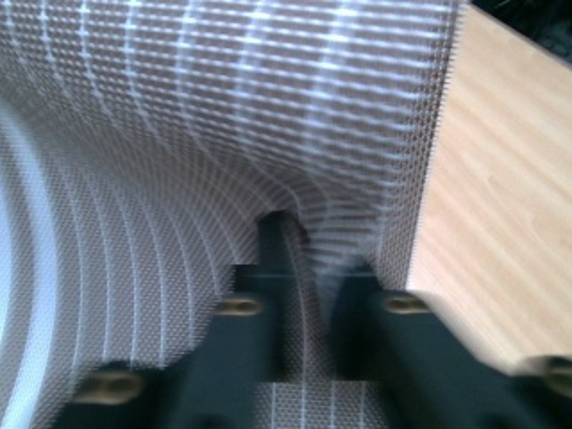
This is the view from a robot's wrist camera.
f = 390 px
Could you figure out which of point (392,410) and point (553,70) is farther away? Point (553,70).
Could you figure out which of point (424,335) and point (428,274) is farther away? Point (428,274).
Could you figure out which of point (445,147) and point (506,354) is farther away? Point (445,147).
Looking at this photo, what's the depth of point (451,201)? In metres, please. 0.261m.
